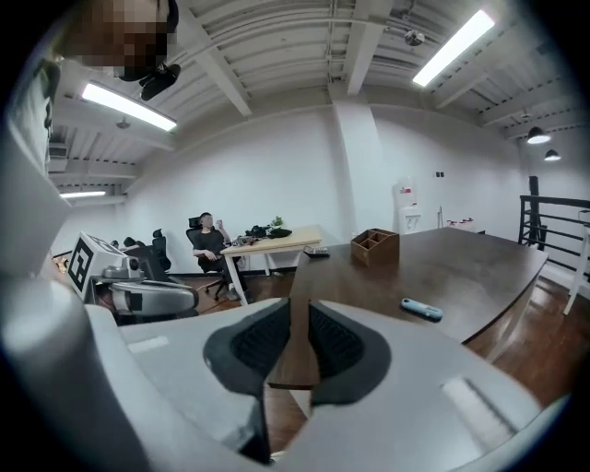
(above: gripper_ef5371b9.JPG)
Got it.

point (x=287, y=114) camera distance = 1.77 m
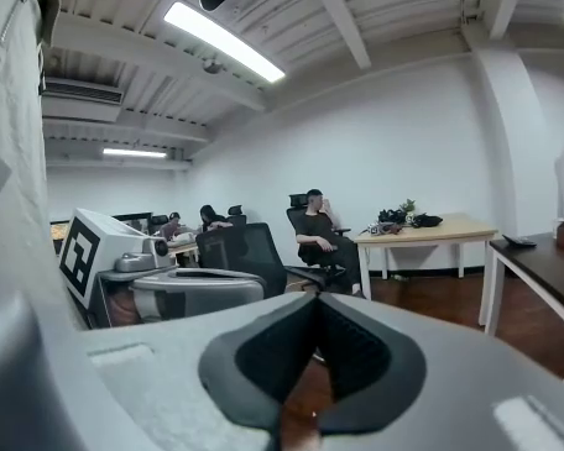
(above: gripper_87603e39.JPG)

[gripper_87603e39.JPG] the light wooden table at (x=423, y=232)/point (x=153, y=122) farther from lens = Point (x=153, y=122)
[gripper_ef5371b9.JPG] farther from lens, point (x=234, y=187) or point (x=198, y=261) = Point (x=234, y=187)
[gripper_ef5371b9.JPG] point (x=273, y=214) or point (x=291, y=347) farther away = Point (x=273, y=214)
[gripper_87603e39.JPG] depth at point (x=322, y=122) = 2.19 m
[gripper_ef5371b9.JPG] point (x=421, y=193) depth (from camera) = 1.80 m
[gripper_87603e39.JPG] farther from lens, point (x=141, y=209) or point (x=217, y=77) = Point (x=141, y=209)
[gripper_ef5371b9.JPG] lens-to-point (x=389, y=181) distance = 1.84 m
